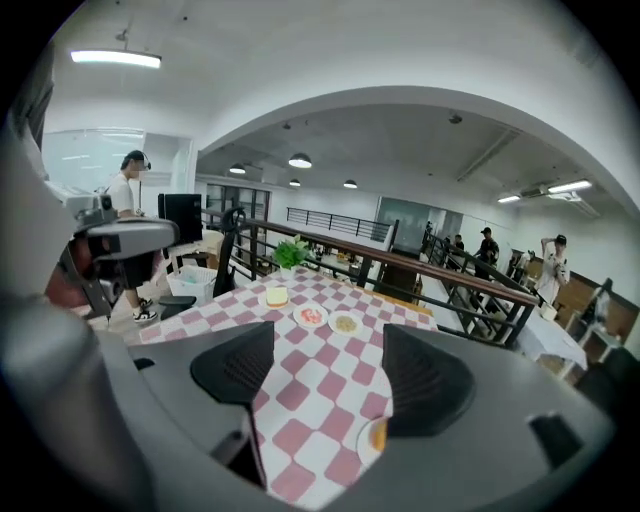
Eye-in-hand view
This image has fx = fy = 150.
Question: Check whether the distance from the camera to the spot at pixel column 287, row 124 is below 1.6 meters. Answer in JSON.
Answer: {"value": false}

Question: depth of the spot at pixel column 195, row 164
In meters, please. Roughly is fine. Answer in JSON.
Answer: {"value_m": 2.18}

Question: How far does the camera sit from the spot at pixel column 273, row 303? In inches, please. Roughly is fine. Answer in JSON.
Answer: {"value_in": 25}

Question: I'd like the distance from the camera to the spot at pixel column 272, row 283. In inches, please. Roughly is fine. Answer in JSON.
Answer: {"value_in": 33}

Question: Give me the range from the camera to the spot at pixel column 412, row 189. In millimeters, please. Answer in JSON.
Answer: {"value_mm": 4462}

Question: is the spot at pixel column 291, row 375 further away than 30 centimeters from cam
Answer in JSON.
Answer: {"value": true}

